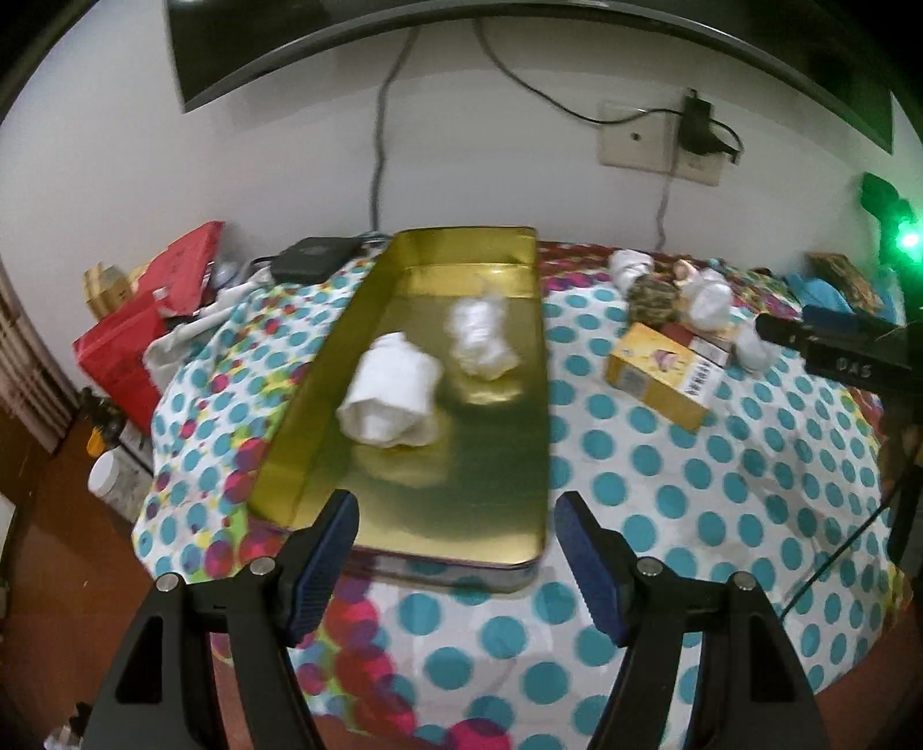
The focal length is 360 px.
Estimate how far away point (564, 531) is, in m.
0.101
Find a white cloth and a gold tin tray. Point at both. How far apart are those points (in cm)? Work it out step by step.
White cloth: at (386, 409), depth ≈ 20.4 cm
Gold tin tray: at (466, 498), depth ≈ 20.7 cm
Gap across the image ≈ 7.1 cm
Depth gap = 20.7 − 20.4 = 0.3 cm
Total distance = √(gap across the image² + depth gap²) = √(7.1² + 0.3²) = 7.1 cm
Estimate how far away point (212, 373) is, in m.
0.332
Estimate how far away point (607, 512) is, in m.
0.191
